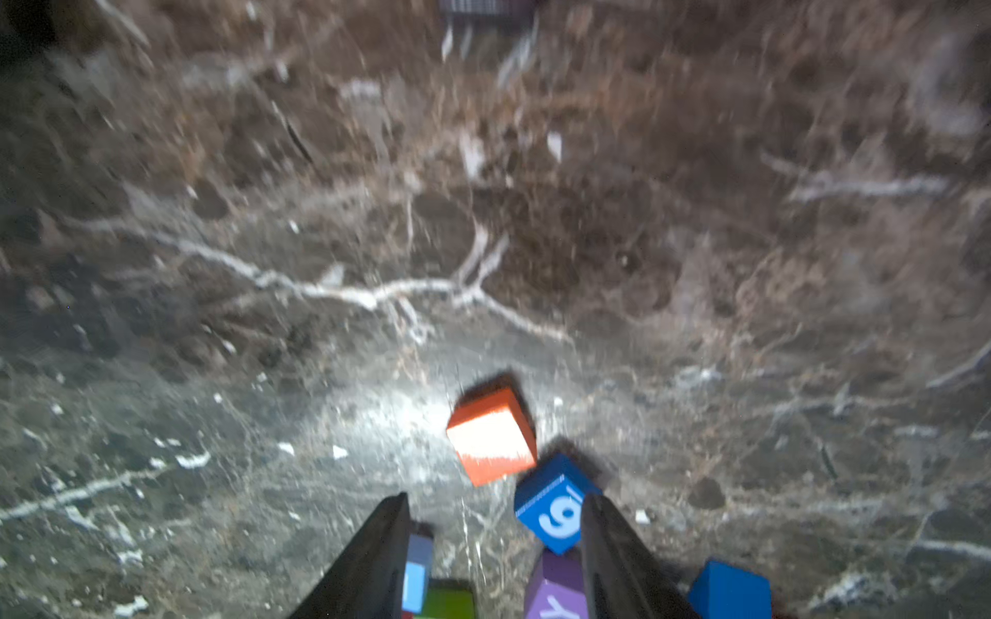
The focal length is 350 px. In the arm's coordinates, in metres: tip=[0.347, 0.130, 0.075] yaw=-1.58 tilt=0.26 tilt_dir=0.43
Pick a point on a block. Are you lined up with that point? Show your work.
Block: at (490, 433)
Spot straight below the gripper: (507, 421)
Error right in the picture ~ -0.007 m
Error up in the picture ~ -0.005 m
Picture right, in the arm's axes = (cos(yaw), sin(yaw)) = (cos(-1.58), sin(-1.58)) = (-0.009, -1.000)
Picture up, in the arm's axes = (-sin(yaw), cos(yaw)) = (1.000, -0.009)
Move = error right * picture right + error up * picture up = -0.007 * (-0.009, -1.000) + (-0.005) * (1.000, -0.009) = (-0.005, 0.007) m
New position = tip + move = (0.347, 0.130) + (-0.005, 0.007) = (0.342, 0.137) m
Distance to move = sqrt((-0.005)**2 + 0.007**2) = 0.009 m
Lined up (within 0.02 m)? 0.009 < 0.02, so yes
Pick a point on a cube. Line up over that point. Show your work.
Cube: at (731, 591)
Spot straight below the gripper: (507, 421)
Error right in the picture ~ 0.104 m
Error up in the picture ~ -0.081 m
Picture right, in the arm's axes = (cos(yaw), sin(yaw)) = (cos(-1.58), sin(-1.58)) = (-0.009, -1.000)
Picture up, in the arm's axes = (-sin(yaw), cos(yaw)) = (1.000, -0.009)
Move = error right * picture right + error up * picture up = 0.104 * (-0.009, -1.000) + (-0.081) * (1.000, -0.009) = (-0.082, -0.103) m
New position = tip + move = (0.347, 0.130) + (-0.082, -0.103) = (0.265, 0.027) m
Distance to move = sqrt((-0.082)**2 + (-0.103)**2) = 0.132 m
Already lined up (within 0.02 m)? 0.132 >= 0.02, so no
